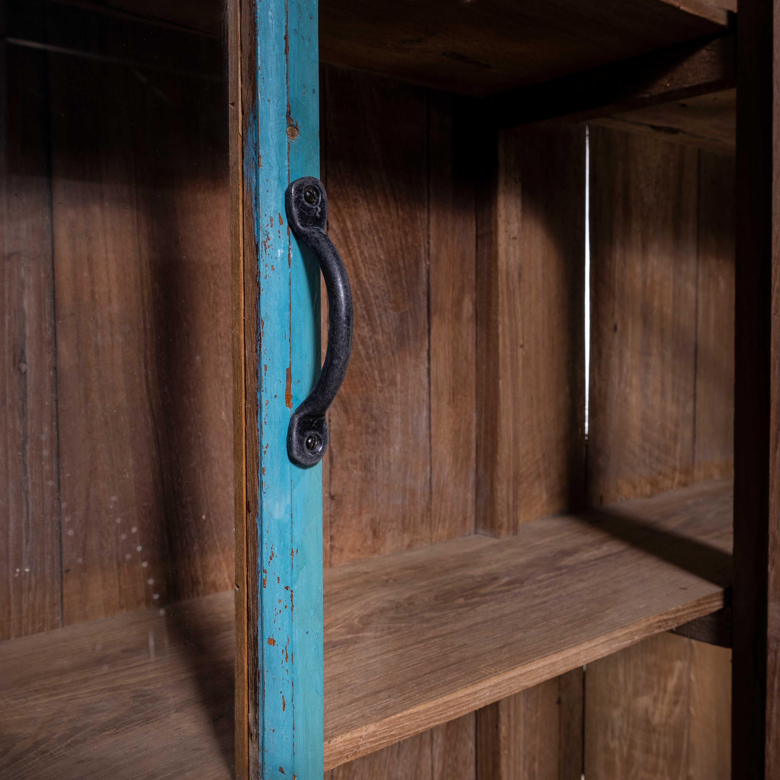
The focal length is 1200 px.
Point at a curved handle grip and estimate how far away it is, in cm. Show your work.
Location: (338, 319)
Endpoints: (317, 179), (320, 459)
Size in pixels = √((320 - 317)² + (459 - 179)²) = 280 px
Physical size ≈ 13.7 cm
Distance = focal length × physical size / size in pixels = 1200 × 13.7 / 280 = 58.7 cm
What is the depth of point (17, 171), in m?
0.608
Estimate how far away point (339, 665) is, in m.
0.736
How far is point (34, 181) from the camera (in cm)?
60.1
